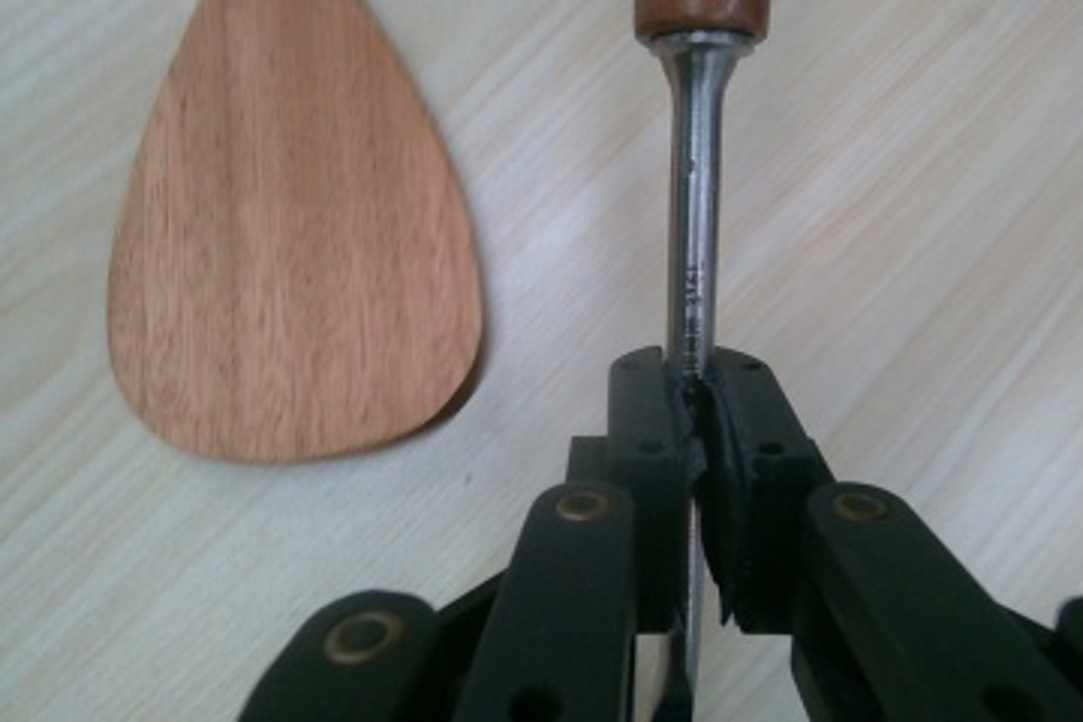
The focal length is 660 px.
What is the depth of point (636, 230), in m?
0.154
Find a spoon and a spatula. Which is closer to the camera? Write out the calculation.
Spoon: at (693, 227), depth ≈ 9.0 cm
Spatula: at (293, 245), depth ≈ 14.0 cm
Depths: 9.0 < 14.0
Closer: spoon
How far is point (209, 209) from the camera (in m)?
0.140
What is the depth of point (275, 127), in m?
0.144
